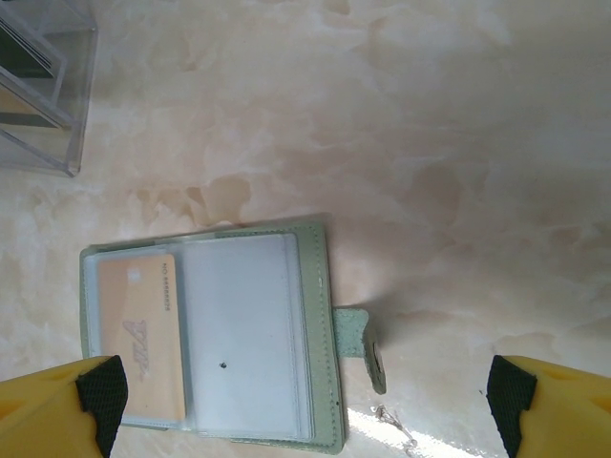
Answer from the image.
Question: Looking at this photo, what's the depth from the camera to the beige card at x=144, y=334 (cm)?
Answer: 20.1 cm

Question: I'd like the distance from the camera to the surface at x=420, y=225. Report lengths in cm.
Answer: 15.7 cm

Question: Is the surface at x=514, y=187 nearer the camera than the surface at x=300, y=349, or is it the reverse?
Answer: The surface at x=514, y=187

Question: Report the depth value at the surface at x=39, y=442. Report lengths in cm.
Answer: 6.6 cm

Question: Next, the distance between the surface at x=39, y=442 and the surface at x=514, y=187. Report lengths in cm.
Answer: 15.9 cm

